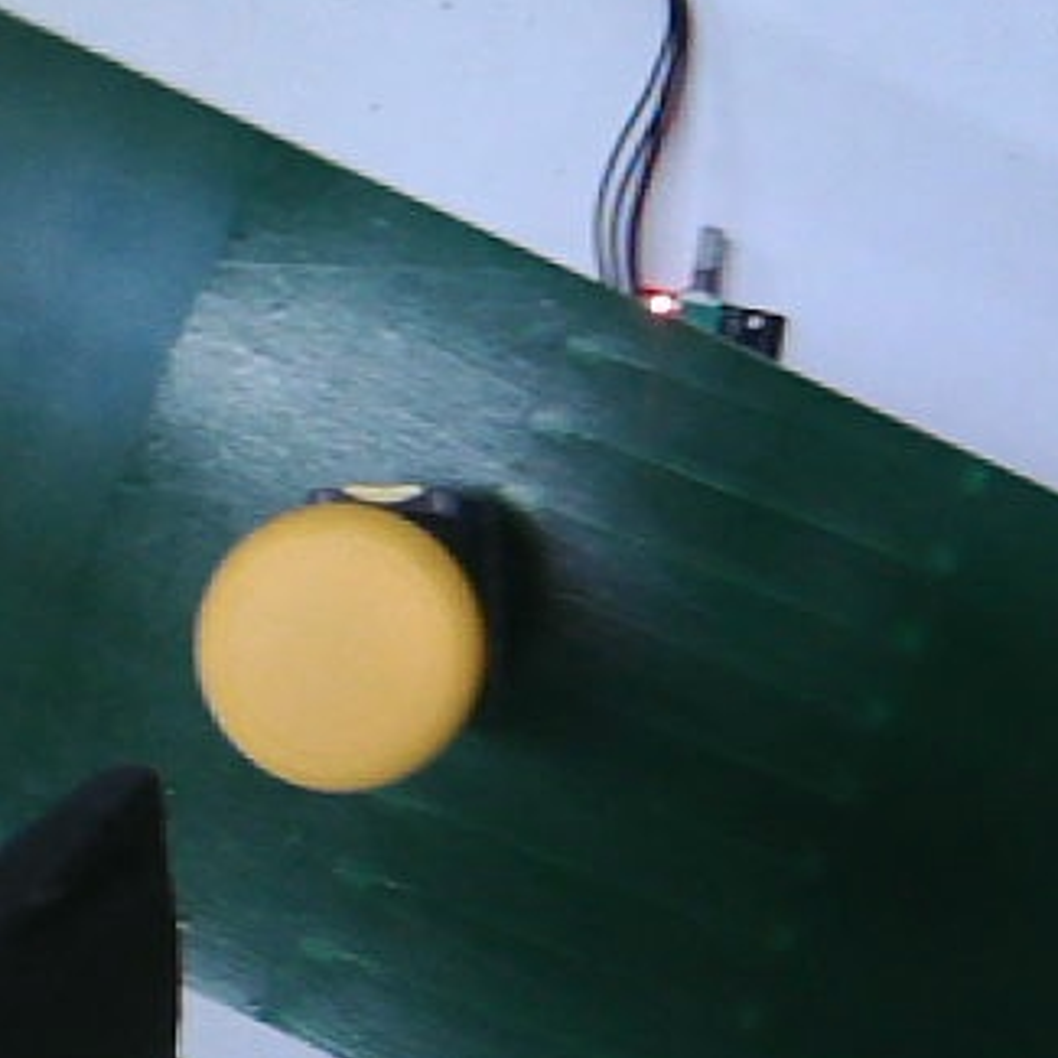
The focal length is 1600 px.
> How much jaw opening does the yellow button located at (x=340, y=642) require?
About 3.4 cm, judging by the image.
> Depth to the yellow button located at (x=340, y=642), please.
Depth: 18.9 cm.
